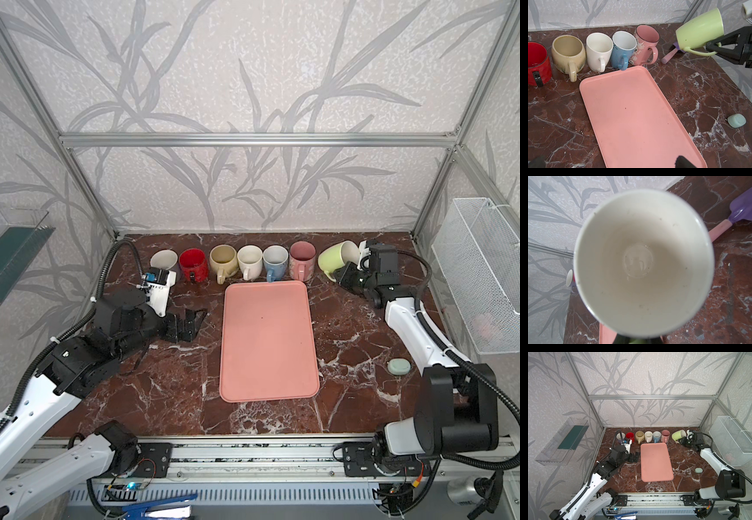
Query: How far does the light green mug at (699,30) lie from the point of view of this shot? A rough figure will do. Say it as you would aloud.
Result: thirty-nine centimetres
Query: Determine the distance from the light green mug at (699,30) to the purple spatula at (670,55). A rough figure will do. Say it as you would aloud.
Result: twenty-one centimetres
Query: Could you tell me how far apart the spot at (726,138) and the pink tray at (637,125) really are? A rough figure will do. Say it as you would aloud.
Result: thirty-two centimetres
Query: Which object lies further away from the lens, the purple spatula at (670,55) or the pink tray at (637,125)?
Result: the purple spatula
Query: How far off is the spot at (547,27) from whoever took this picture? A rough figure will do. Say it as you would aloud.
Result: forty-eight centimetres
